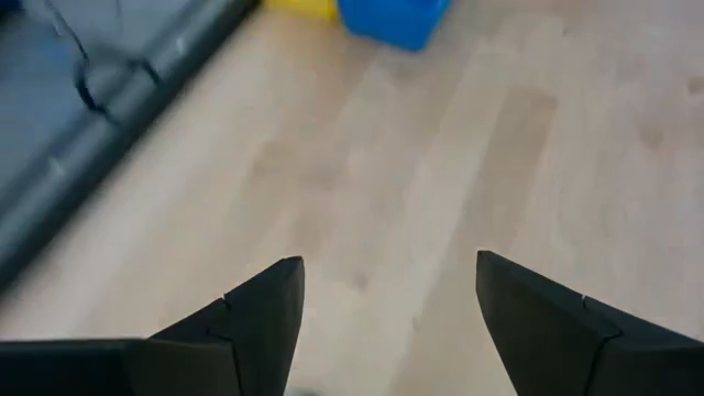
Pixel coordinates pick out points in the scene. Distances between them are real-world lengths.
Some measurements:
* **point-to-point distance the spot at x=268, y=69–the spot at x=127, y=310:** 251 millimeters
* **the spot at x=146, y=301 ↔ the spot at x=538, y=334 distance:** 279 millimeters
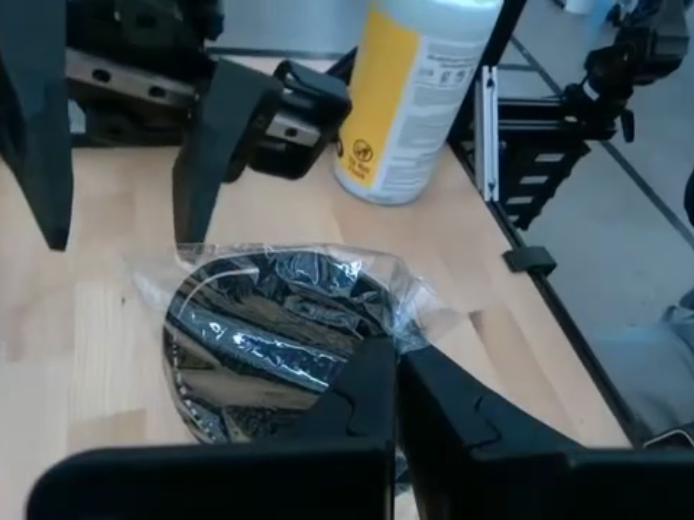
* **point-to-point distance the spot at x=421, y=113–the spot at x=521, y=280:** 198 millimeters
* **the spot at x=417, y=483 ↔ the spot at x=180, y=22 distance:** 177 millimeters
